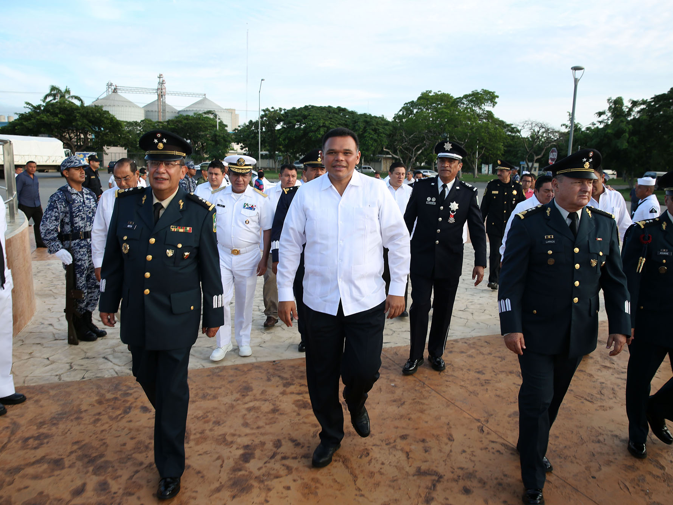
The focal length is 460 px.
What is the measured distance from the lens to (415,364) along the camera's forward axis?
4.51 m

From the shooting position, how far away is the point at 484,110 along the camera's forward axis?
47440mm

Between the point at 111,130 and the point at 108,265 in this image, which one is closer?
the point at 108,265

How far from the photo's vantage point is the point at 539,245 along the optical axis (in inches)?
111

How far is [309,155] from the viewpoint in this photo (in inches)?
219

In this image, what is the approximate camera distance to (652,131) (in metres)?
32.3

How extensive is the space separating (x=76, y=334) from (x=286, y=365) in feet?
8.28

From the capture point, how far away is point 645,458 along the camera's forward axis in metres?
3.17

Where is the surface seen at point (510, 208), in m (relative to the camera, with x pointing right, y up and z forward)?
(3.06, 0.77, 7.97)

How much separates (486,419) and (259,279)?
5527mm

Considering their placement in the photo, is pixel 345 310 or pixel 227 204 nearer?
pixel 345 310

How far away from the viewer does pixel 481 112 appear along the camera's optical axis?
47320 mm

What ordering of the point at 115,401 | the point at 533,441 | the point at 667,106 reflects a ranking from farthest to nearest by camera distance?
1. the point at 667,106
2. the point at 115,401
3. the point at 533,441

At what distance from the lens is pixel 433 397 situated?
3994mm

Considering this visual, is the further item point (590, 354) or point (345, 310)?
point (590, 354)

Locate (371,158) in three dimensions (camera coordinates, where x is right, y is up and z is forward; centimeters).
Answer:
(411, 1098, 5311)

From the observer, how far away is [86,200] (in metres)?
5.32

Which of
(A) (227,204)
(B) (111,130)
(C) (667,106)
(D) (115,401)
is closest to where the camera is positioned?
(D) (115,401)

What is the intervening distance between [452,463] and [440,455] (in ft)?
0.34

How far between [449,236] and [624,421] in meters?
2.12

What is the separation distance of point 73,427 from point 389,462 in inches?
93.1

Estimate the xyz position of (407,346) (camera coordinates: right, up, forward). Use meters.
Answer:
(0.81, -1.08, 5.23)

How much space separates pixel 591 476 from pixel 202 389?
3.09 metres
